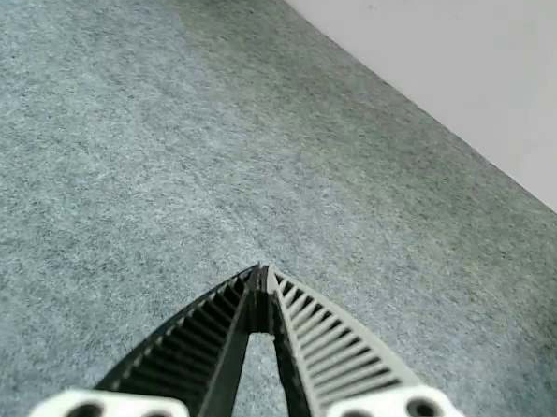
Which is the far one, the spot at pixel (175, 208) or the spot at pixel (157, 413)?
the spot at pixel (175, 208)
Let me know the depth of the spot at pixel (342, 283). (Unit: centimeters)
approximately 24.6 centimeters
I need to know if the spot at pixel (493, 355) is closer than 10 centimeters to the camera.
no
Give me the depth of the spot at pixel (529, 342). (Unit: centimeters)
approximately 26.4 centimeters
Compute the norm of the vector from the spot at pixel (36, 70) to the spot at pixel (529, 342). (Unit: centimeters)
approximately 36.4 centimeters
